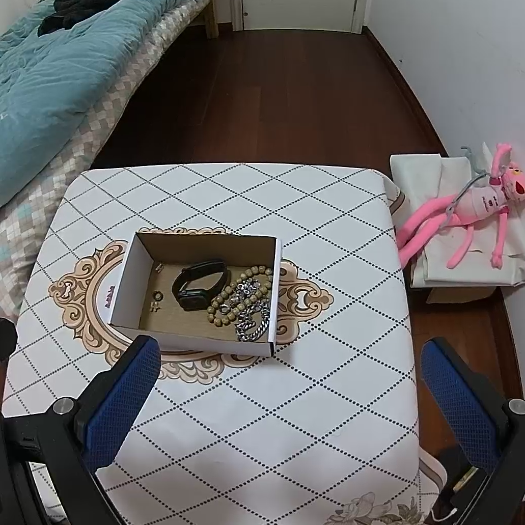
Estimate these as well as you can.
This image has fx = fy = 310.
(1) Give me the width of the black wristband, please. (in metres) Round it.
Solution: approximately 0.08 m
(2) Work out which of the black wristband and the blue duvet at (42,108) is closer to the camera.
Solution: the black wristband
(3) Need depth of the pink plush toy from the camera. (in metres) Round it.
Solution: approximately 0.72 m
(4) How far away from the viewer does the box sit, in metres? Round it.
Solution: approximately 0.35 m
